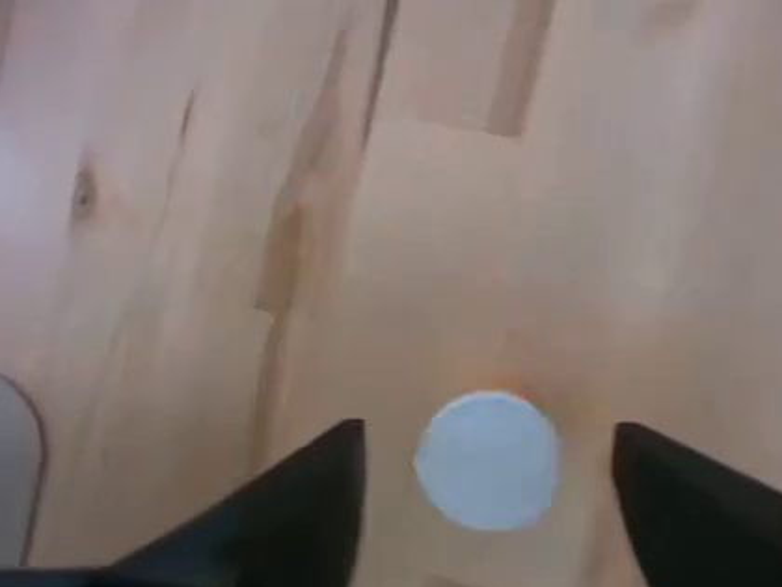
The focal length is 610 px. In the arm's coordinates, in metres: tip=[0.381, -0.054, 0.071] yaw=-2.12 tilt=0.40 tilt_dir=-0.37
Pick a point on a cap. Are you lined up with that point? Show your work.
Cap: at (486, 459)
Where the gripper would land: (492, 443)
Offset right in the picture ≈ -0.002 m
Offset up in the picture ≈ -0.003 m
Picture right, in the arm's axes = (cos(yaw), sin(yaw)) = (cos(-2.12), sin(-2.12)) = (-0.522, -0.853)
Picture up, in the arm's axes = (-sin(yaw), cos(yaw)) = (0.853, -0.522)
Move = offset right · picture right + offset up · picture up = -0.002 · (-0.522, -0.853) + (-0.003) · (0.853, -0.522) = (-0.002, 0.003) m
Target = tip + move = (0.381, -0.054) + (-0.002, 0.003) = (0.379, -0.051) m
Distance to move = √((-0.002)² + 0.003²) = 0.004 m
Lined up (within 0.02 m)? 0.004 < 0.02, so yes
